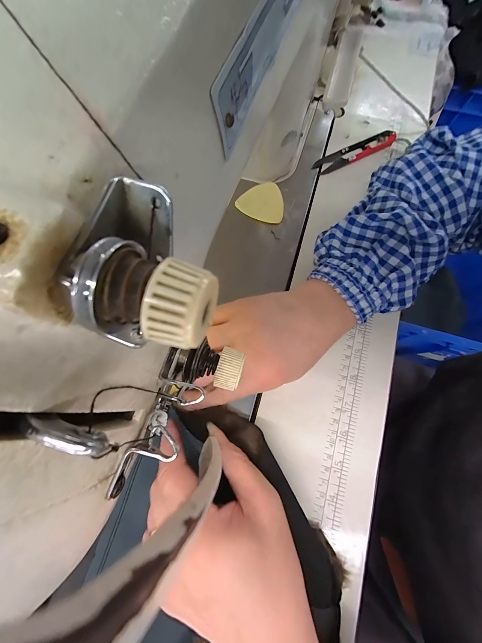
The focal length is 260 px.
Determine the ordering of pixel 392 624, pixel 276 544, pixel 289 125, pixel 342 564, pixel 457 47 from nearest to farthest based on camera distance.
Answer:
pixel 276 544, pixel 342 564, pixel 289 125, pixel 392 624, pixel 457 47

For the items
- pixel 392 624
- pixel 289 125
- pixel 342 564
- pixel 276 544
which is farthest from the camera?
pixel 392 624

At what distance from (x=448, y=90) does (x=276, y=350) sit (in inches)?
23.74

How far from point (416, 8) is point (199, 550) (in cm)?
73.3

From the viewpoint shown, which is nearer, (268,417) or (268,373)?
(268,373)

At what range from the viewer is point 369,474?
0.229m

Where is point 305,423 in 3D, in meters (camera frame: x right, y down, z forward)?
(0.058, 0.093, 0.240)

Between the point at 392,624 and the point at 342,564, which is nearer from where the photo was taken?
the point at 342,564

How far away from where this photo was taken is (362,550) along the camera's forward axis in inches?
8.32

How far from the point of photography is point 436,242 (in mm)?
212

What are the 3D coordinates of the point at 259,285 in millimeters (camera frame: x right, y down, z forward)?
(24, -46, 338)

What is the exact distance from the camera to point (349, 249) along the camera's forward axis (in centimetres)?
22.8

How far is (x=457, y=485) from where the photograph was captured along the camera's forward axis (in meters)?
0.212

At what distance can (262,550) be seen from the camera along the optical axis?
0.499 ft

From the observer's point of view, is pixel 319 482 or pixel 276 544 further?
pixel 319 482

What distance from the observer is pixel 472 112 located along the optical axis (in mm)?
462

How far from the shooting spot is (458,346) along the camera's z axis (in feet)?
2.125

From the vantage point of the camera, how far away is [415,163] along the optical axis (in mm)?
233

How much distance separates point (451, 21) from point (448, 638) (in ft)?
2.460

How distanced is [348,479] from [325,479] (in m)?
0.020

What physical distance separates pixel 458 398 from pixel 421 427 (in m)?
0.060

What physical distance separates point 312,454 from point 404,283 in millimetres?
166

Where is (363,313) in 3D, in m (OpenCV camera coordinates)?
(0.100, -0.007, 0.216)
